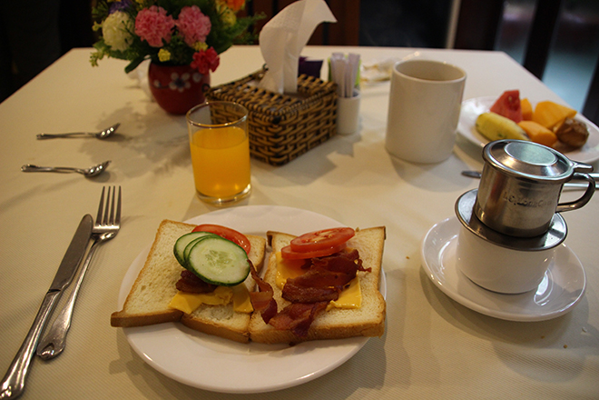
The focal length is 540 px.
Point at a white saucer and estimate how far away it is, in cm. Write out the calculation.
Location: (493, 303)
Endpoints: (422, 259), (578, 299)
Apparent span = √((578 - 422)² + (299 - 259)²) = 161 px
True span ≈ 14.2 cm
Distance = focal length × true span / apparent span = 540 × 14.2 / 161 = 47.6 cm
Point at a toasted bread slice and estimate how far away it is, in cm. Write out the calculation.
Location: (163, 291)
Endpoints: (132, 285), (252, 289)
Apparent span = √((252 - 132)² + (289 - 285)²) = 120 px
True span ≈ 9.9 cm
Distance = focal length × true span / apparent span = 540 × 9.9 / 120 = 44.5 cm
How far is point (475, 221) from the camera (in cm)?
45.3
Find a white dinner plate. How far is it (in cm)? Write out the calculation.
Location: (230, 355)
Endpoints: (166, 375), (342, 225)
Apparent span = √((342 - 166)² + (375 - 225)²) = 231 px
True span ≈ 17.5 cm
Distance = focal length × true span / apparent span = 540 × 17.5 / 231 = 40.9 cm
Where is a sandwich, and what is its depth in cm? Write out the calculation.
Location: (252, 299)
Endpoints: (132, 285), (378, 285)
Apparent span = 378 - 132 = 246 px
True span ≈ 20.6 cm
Distance = focal length × true span / apparent span = 540 × 20.6 / 246 = 45.2 cm
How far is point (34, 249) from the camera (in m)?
0.542
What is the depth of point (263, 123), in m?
0.655
